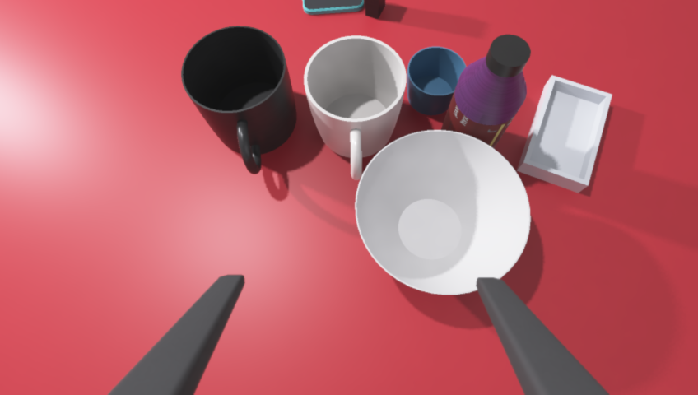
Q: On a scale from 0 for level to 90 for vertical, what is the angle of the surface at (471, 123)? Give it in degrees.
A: 90
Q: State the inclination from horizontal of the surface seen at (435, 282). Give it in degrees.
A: 59
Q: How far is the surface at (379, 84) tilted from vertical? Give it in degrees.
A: 6
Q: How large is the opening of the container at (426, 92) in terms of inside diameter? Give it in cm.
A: 5.8
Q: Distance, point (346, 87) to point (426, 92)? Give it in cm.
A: 9.3
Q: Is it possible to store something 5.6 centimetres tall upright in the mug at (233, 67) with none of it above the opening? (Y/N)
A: Y
